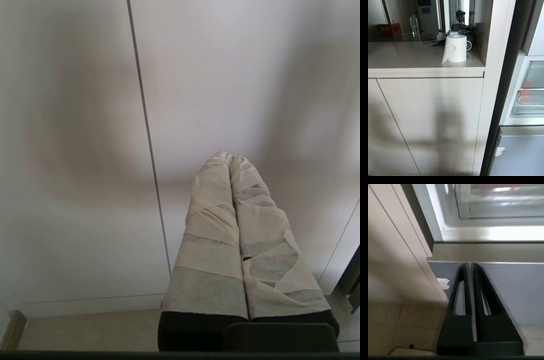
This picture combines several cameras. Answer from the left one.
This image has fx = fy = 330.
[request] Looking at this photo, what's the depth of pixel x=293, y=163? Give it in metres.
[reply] 0.617 metres
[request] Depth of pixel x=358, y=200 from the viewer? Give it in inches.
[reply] 27.7 inches
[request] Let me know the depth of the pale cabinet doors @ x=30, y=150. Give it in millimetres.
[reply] 551 millimetres
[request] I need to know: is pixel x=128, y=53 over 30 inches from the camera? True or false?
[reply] false
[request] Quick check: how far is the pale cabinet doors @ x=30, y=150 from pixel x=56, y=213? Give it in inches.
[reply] 6.4 inches
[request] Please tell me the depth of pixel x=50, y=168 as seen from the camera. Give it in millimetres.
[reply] 582 millimetres
